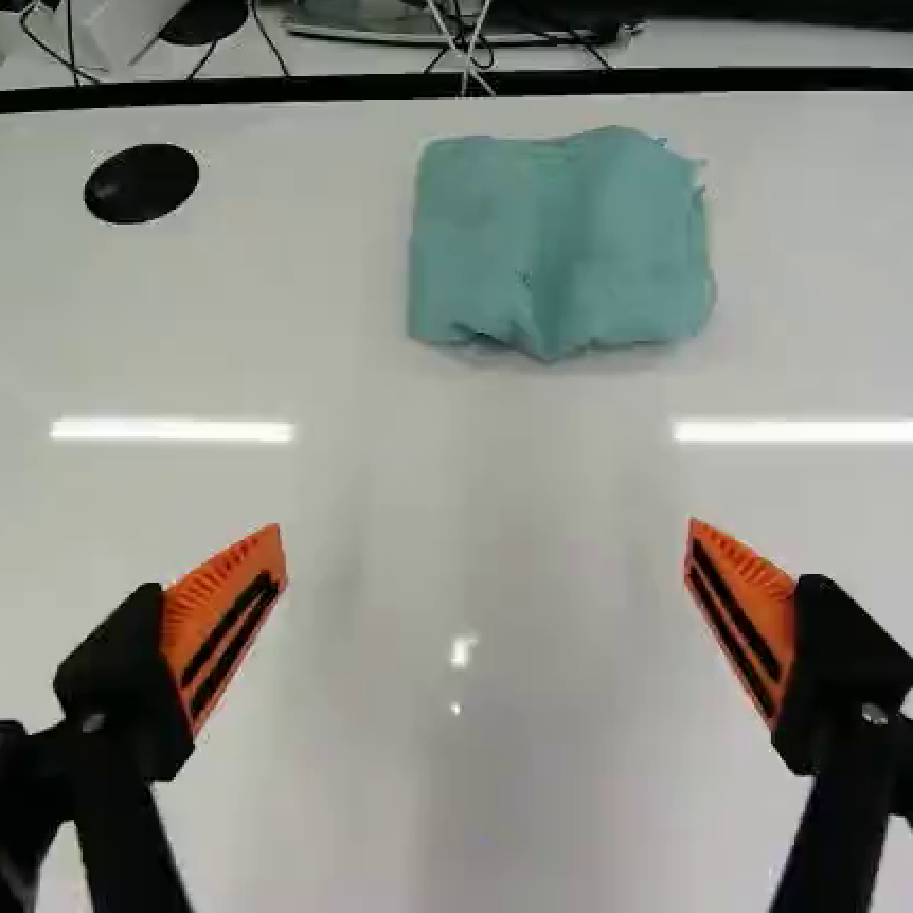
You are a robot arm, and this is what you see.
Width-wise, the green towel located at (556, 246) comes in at 20.9 centimeters.
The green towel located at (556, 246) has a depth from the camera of 34.7 centimeters.
